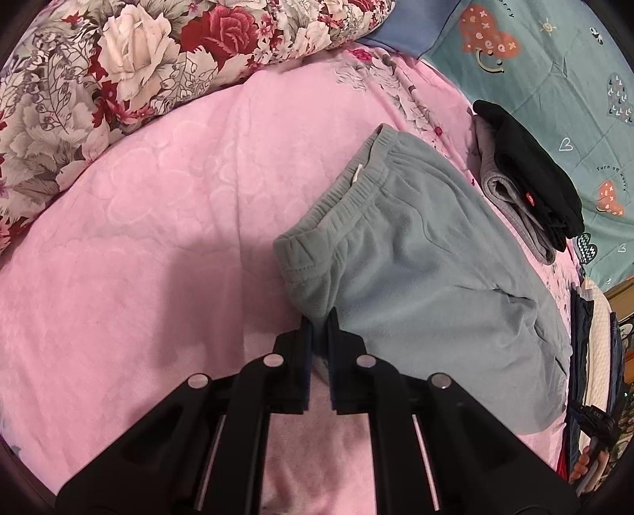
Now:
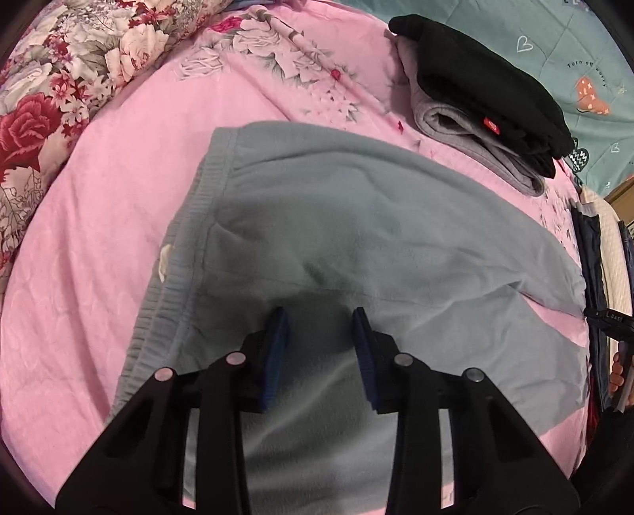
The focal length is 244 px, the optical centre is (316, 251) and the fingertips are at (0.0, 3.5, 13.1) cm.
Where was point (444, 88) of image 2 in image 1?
[508, 166]
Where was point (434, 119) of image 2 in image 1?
[493, 184]
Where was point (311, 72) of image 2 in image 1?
[422, 122]
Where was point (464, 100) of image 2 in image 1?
[518, 177]
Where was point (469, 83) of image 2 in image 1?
[524, 167]
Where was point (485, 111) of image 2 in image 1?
[528, 188]
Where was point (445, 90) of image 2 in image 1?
[508, 167]
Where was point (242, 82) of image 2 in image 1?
[381, 108]
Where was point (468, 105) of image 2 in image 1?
[518, 181]
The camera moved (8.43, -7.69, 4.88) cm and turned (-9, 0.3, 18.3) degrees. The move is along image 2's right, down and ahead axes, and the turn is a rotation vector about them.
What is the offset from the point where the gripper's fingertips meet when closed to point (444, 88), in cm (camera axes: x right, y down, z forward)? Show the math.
Same point in image 1: (508, 166)
Lens distortion: too large to triangulate
Depth by eye ≈ 15.3 cm
Right of the camera ≈ 11.0 cm
Down from the camera ≈ -14.0 cm
Offset = (right, down, depth) − fingertips = (11.0, -14.0, 15.3) − (0.0, 3.5, 13.1) = (11.0, -17.5, 2.2) cm
Would closing now pinch that exact spot? no
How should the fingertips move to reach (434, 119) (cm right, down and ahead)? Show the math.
Same point in image 1: (493, 184)
Lens distortion: too large to triangulate
Depth by eye ≈ 20.1 cm
Right of the camera ≈ 12.0 cm
Down from the camera ≈ -13.6 cm
Offset = (right, down, depth) − fingertips = (12.0, -13.6, 20.1) − (0.0, 3.5, 13.1) = (12.0, -17.1, 7.0) cm
Would closing now pinch that exact spot? no
